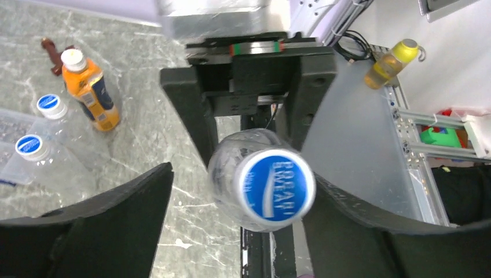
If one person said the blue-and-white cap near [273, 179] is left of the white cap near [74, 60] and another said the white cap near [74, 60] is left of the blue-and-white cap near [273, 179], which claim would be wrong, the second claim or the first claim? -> the first claim
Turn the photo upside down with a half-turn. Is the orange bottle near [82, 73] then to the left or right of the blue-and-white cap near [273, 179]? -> right
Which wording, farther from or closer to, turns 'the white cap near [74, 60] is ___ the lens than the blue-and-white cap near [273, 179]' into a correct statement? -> farther from
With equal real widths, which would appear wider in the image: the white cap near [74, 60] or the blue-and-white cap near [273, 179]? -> the blue-and-white cap
